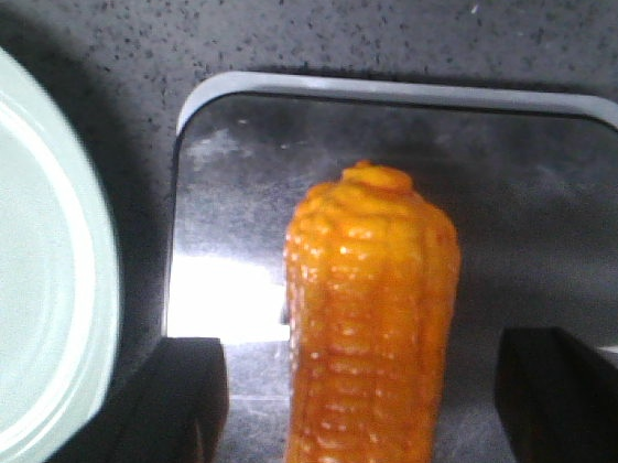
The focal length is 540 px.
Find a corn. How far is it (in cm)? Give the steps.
Location: (370, 337)
Edges: (291, 331), (447, 335)
Apparent size = √((447 − 291)² + (335 − 331)²) = 156 px
Physical size ≈ 3.8 cm
Distance = focal length × physical size ÷ apparent size = 540 × 3.8 ÷ 156 = 13.2 cm
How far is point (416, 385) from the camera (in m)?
0.128
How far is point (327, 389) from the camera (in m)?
0.126
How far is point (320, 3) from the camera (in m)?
0.193
